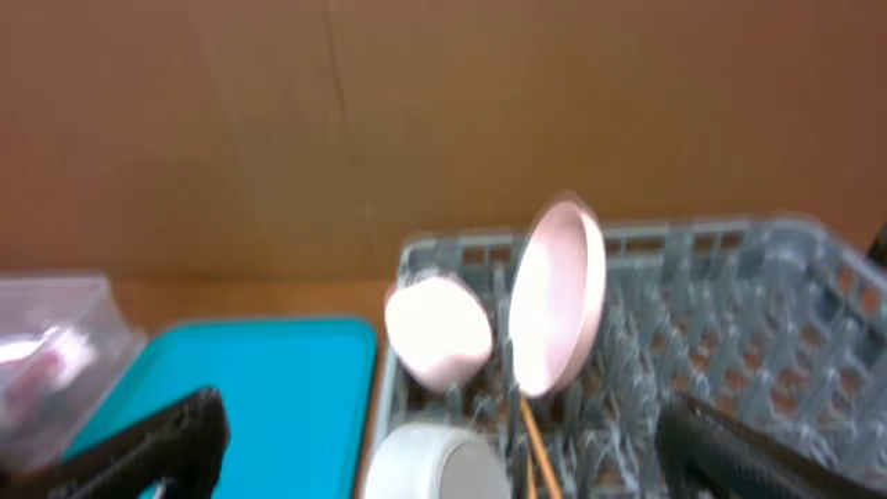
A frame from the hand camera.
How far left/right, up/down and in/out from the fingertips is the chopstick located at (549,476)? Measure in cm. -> 8.9 cm right, 25.3 cm down and 18.6 cm forward, relative to the hand.
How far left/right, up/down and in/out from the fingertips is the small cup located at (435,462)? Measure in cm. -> 0.3 cm left, 17.9 cm down and 13.7 cm forward, relative to the hand.
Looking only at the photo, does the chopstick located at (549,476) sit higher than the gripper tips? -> No.
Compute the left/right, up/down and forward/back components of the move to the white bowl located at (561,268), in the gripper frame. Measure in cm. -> The TCP reaches the white bowl located at (561,268) after a tool-frame translation of 12.3 cm right, 14.0 cm down and 34.1 cm forward.
